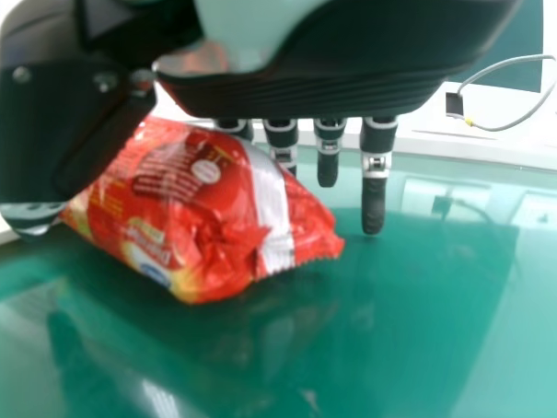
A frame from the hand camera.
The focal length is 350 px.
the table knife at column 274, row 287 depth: not visible
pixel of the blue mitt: blue mitt not visible
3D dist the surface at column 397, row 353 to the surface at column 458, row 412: 2.5 centimeters
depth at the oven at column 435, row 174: not visible
